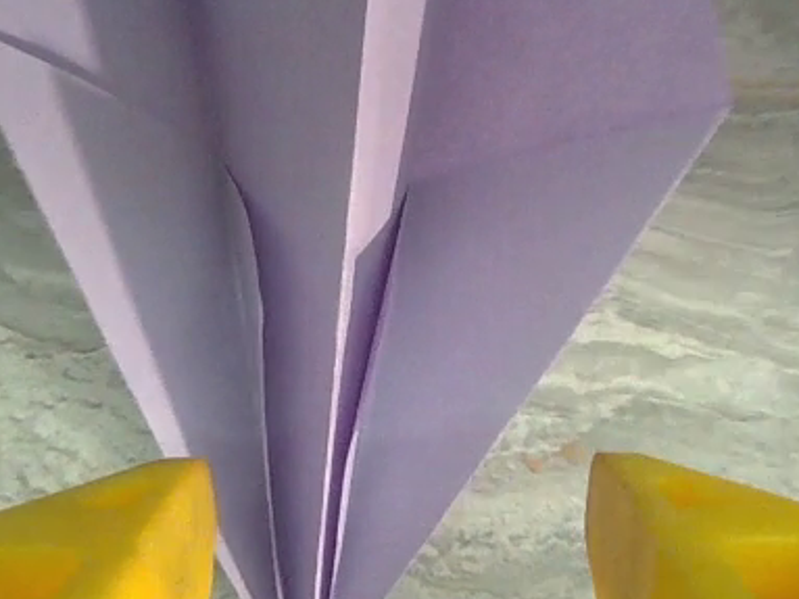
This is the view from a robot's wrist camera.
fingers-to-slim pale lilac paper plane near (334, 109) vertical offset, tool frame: Up by 0.03 m
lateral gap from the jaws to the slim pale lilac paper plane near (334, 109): Left by 0.01 m
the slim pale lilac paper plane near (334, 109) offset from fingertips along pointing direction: 0.04 m
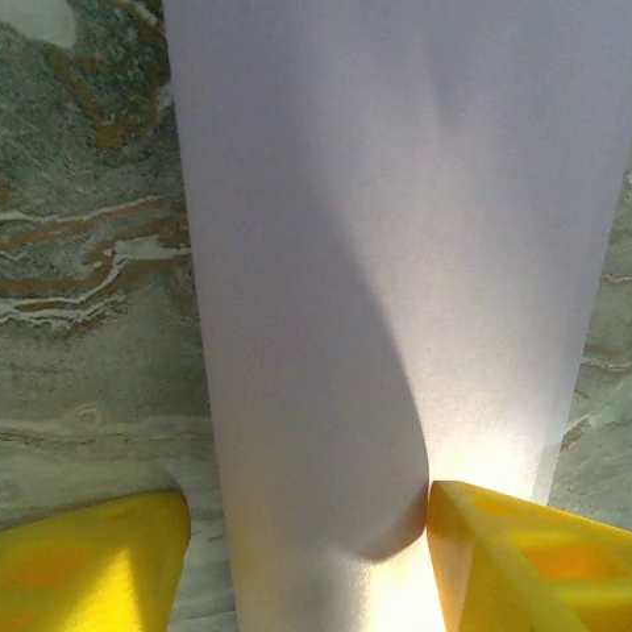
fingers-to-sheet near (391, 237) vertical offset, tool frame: Up by 0.05 m
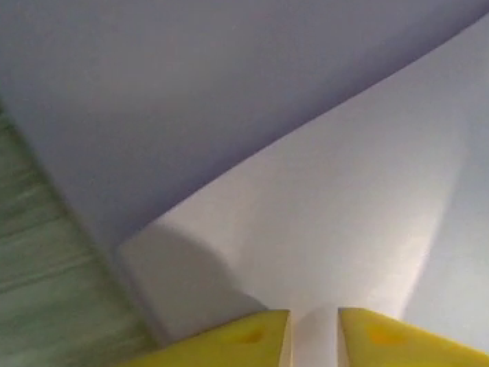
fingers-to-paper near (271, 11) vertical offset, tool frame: Up by 0.05 m
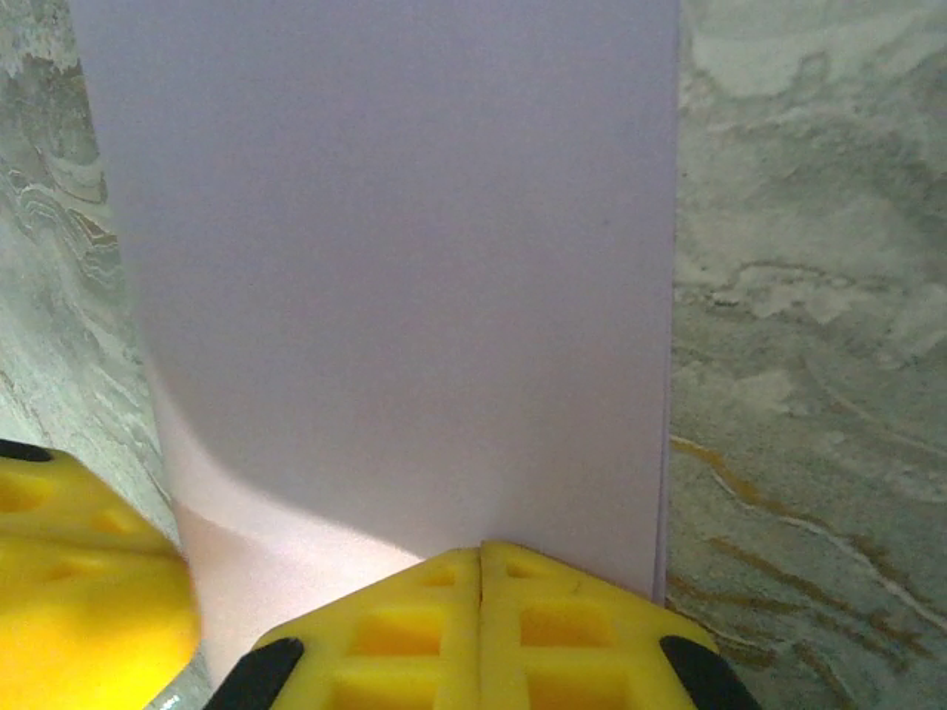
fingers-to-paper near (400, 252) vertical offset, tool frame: Up by 0.05 m
